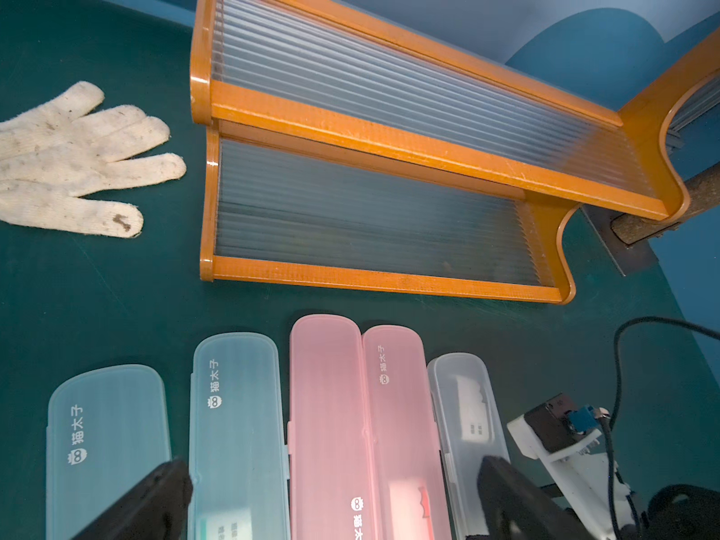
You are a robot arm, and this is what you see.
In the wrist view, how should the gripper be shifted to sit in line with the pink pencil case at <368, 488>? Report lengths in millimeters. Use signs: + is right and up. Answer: (+30, -180)
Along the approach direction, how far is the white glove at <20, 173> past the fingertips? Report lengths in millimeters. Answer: 221
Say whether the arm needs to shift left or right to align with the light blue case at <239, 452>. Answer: left
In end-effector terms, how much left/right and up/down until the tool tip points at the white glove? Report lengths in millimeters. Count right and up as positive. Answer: (-278, +55)
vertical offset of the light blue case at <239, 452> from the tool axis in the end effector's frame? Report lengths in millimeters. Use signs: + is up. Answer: -134
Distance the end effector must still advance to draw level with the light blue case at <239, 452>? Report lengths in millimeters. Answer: 103
